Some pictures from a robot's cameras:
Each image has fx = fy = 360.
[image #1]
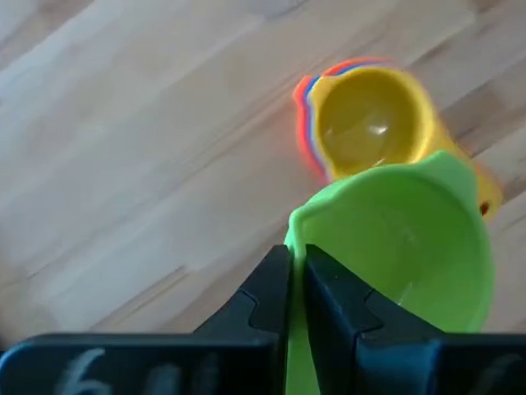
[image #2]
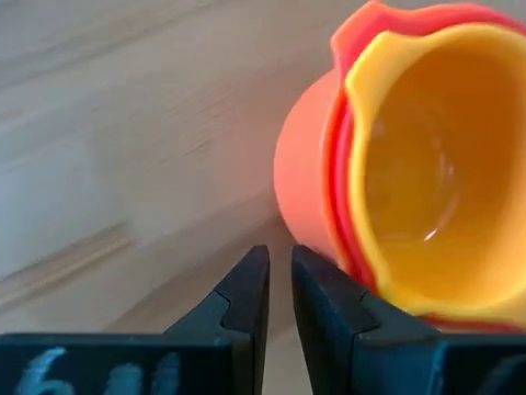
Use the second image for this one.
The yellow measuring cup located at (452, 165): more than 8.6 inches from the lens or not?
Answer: No.
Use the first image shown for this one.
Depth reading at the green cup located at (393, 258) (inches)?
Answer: 4.8 inches.
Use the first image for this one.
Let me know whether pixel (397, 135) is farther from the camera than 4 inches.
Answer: Yes.
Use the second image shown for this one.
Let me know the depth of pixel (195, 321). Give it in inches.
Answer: 2.4 inches.
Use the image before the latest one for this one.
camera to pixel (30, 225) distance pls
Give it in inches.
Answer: 11.6 inches.
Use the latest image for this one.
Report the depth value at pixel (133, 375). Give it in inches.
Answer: 1.4 inches.
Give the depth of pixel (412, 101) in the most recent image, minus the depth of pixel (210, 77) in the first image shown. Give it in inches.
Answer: -6.6 inches.
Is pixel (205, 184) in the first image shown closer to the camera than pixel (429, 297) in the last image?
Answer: No.
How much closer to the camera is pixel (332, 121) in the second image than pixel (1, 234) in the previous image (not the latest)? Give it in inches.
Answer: 8.7 inches.
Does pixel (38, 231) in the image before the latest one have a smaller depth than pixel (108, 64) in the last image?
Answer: No.
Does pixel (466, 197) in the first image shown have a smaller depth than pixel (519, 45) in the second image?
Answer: No.
